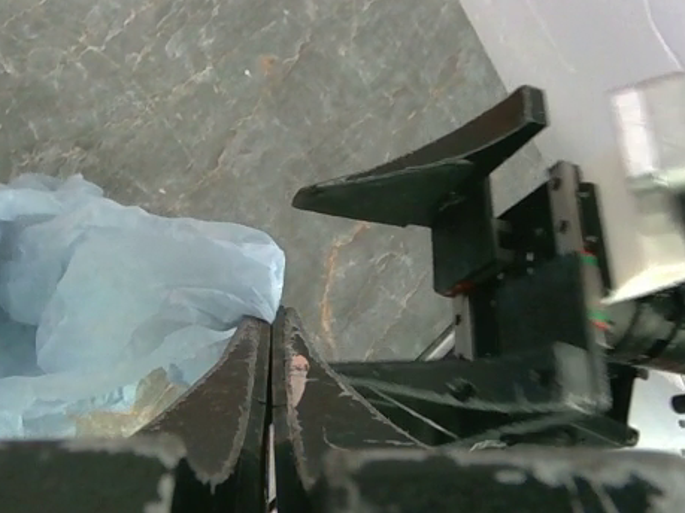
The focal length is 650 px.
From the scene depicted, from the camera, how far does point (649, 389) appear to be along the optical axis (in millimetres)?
436

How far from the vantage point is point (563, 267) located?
250 mm

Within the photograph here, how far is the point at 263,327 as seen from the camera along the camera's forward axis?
0.131m

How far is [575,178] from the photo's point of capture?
0.271 metres

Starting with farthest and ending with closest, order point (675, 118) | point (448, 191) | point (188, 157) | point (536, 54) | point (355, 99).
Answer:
point (536, 54)
point (355, 99)
point (188, 157)
point (448, 191)
point (675, 118)

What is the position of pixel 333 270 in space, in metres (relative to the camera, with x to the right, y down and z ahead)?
(-0.008, 0.011, 0.500)

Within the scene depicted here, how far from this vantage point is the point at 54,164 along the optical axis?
1.270 ft

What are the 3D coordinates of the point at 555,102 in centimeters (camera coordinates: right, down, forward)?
(21.9, -16.1, 68.8)

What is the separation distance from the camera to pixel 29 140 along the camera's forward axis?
38.0 cm

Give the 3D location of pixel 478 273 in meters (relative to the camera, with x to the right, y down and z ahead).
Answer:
(0.062, 0.008, 0.306)

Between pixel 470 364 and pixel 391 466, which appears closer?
pixel 391 466

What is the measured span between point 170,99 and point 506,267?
10.53 inches

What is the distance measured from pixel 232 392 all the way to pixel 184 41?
0.417 meters

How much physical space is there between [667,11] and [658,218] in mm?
442

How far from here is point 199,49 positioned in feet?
1.520

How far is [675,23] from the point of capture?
22.98 inches

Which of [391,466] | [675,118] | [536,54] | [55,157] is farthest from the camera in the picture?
[536,54]

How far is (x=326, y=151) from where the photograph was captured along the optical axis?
518 millimetres

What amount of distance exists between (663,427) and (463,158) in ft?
0.837

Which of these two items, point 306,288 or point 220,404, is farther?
point 306,288

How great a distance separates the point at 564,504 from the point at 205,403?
65 mm

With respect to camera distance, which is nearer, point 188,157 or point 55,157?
point 55,157

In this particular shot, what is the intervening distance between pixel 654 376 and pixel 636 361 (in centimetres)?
15.3
